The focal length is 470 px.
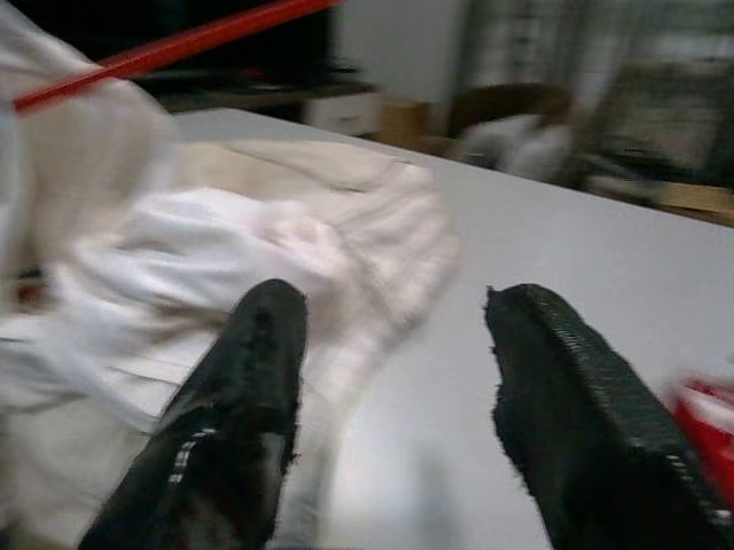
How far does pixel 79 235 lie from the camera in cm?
23.7

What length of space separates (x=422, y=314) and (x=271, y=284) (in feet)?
1.02

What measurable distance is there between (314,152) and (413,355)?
23.6 centimetres

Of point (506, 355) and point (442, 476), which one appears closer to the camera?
point (506, 355)

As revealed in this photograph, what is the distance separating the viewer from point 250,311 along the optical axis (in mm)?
82

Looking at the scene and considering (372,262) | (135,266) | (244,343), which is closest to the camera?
(244,343)

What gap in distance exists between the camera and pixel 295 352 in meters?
0.08

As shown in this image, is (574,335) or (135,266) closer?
(574,335)

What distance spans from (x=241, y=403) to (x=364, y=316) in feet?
0.82

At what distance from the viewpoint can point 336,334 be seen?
0.29 m

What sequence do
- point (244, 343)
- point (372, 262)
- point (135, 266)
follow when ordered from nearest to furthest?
1. point (244, 343)
2. point (135, 266)
3. point (372, 262)

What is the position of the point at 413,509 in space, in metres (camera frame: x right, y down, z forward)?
(0.025, 0.121, 0.237)

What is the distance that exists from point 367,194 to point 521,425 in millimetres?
359

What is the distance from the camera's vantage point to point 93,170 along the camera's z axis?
0.25 meters

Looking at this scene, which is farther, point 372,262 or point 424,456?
point 372,262

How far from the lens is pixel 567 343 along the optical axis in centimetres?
7.2

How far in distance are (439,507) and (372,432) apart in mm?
59

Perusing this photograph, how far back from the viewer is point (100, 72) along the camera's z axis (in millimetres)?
210

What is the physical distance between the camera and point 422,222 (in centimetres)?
43.8

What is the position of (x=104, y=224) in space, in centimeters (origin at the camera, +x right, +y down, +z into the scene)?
(-13.9, -2.7, 24.6)

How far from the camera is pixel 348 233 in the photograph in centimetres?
35.2

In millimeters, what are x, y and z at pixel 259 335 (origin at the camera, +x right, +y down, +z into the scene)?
(-17, 10, 74)

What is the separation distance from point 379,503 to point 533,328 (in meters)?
0.20
